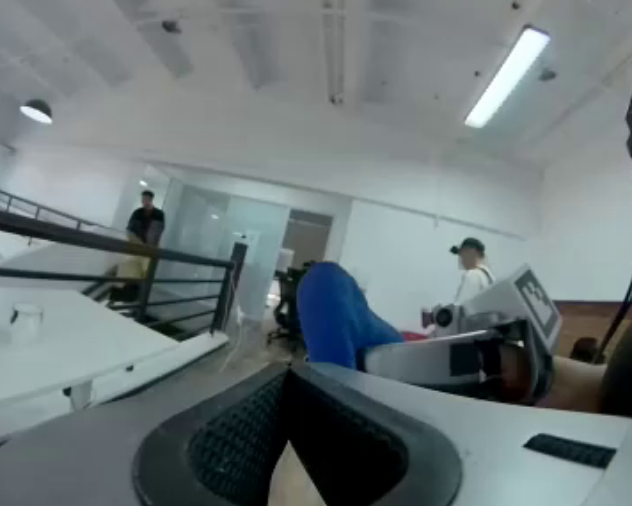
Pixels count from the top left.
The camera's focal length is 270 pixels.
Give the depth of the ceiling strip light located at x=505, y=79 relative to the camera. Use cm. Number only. 186.0
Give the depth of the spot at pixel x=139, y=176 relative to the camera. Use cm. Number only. 406.8
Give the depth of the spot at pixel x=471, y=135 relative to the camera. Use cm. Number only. 348.2
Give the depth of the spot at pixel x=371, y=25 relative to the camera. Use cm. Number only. 218.8
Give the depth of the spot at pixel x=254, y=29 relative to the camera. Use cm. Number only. 251.1
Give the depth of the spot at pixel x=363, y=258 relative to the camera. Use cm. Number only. 337.6
